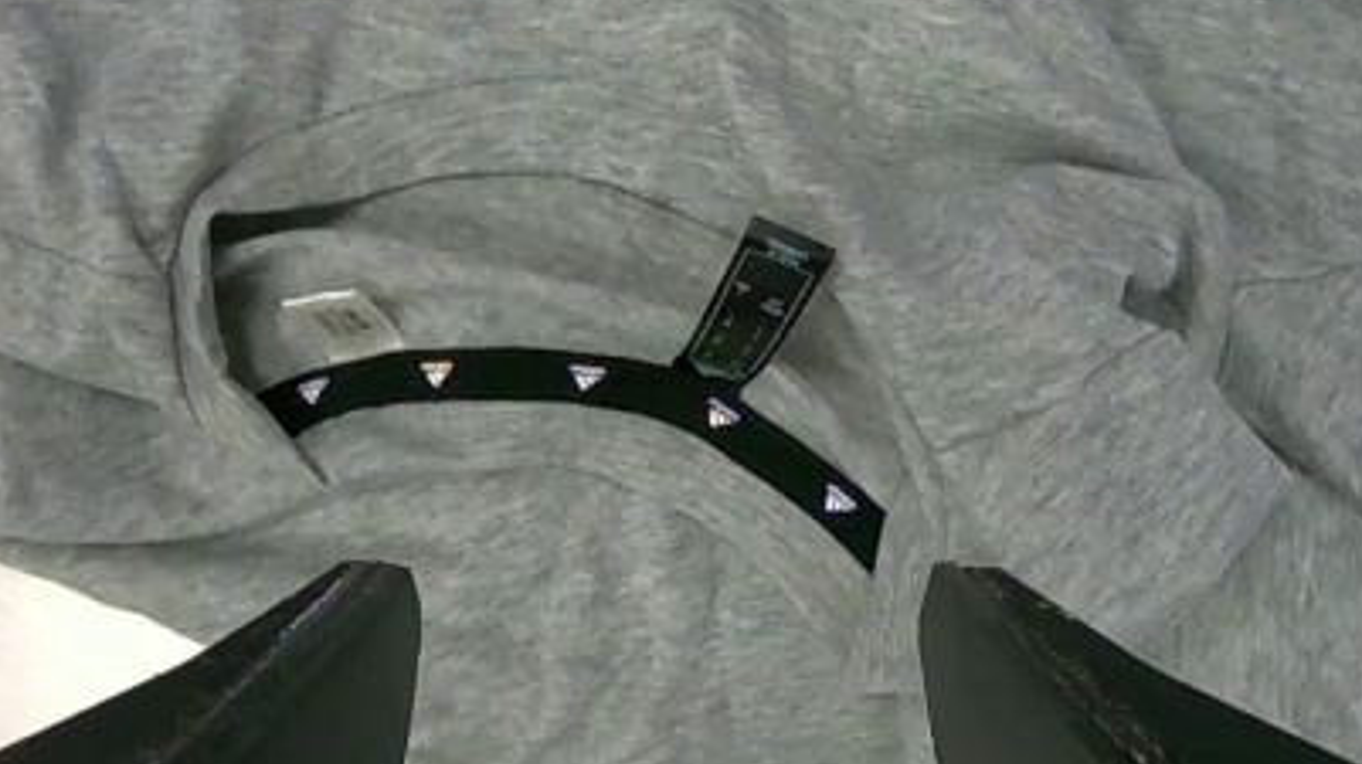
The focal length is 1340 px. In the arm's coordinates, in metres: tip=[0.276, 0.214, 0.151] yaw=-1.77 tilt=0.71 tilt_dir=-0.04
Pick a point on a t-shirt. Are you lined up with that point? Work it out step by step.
T-shirt: pixel (1231, 1)
Spot straight below the gripper: (768, 405)
Gap right in the image ≈ 0.088 m
Gap up in the image ≈ 0.079 m
Image right, in the arm's axes = (cos(yaw), sin(yaw)) = (cos(-1.77), sin(-1.77)) = (-0.198, -0.980)
Image up, in the arm's axes = (-sin(yaw), cos(yaw)) = (0.980, -0.198)
Move = gap right * image right + gap up * image up = 0.088 * (-0.198, -0.980) + 0.079 * (0.980, -0.198) = (0.060, -0.102) m
New position = tip + move = (0.276, 0.214) + (0.060, -0.102) = (0.336, 0.112) m
Length of the move = sqrt(0.060^2 + (-0.102)^2) = 0.118 m
Lined up (within 0.02 m)? 0.118 >= 0.02, so no
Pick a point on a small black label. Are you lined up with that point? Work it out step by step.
Small black label: pixel (779, 266)
Spot straight below the gripper: (768, 405)
Gap right in the image ≈ 0.005 m
Gap up in the image ≈ 0.031 m
Image right, in the arm's axes = (cos(yaw), sin(yaw)) = (cos(-1.77), sin(-1.77)) = (-0.198, -0.980)
Image up, in the arm's axes = (-sin(yaw), cos(yaw)) = (0.980, -0.198)
Move = gap right * image right + gap up * image up = 0.005 * (-0.198, -0.980) + 0.031 * (0.980, -0.198) = (0.029, -0.011) m
New position = tip + move = (0.276, 0.214) + (0.029, -0.011) = (0.305, 0.203) m
Length of the move = sqrt(0.029^2 + (-0.011)^2) = 0.031 m
Lined up (within 0.02 m)? 0.031 >= 0.02, so no
